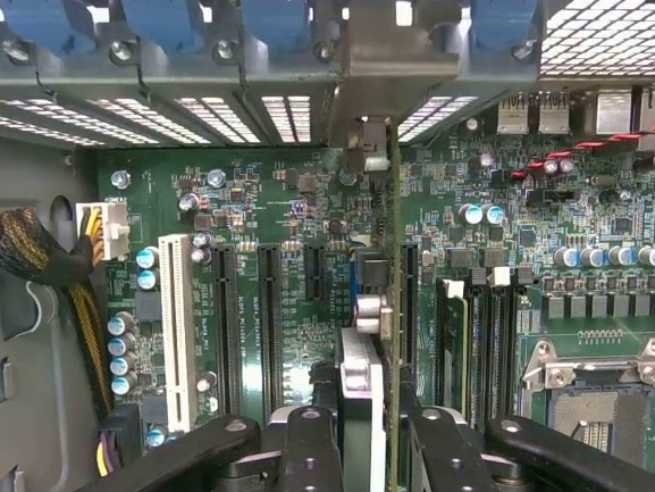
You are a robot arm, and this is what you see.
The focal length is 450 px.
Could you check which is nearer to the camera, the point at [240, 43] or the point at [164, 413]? the point at [240, 43]
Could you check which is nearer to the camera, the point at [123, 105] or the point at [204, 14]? the point at [204, 14]
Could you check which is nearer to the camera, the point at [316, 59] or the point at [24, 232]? the point at [316, 59]
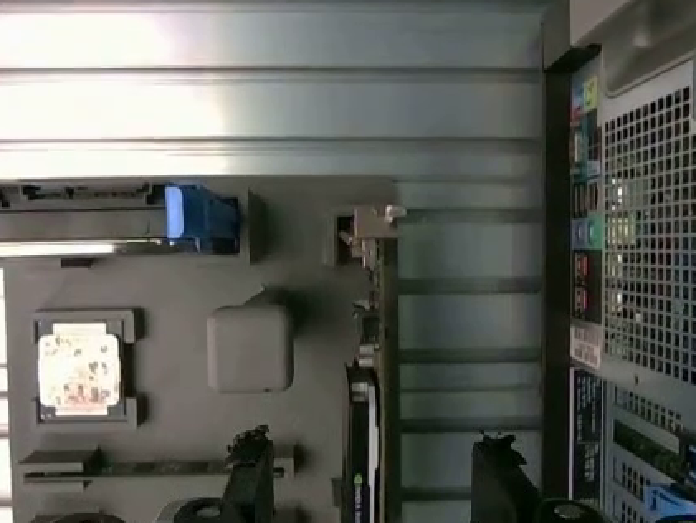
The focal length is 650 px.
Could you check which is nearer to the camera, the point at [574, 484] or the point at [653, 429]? the point at [653, 429]
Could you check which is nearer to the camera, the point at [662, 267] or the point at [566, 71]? the point at [662, 267]
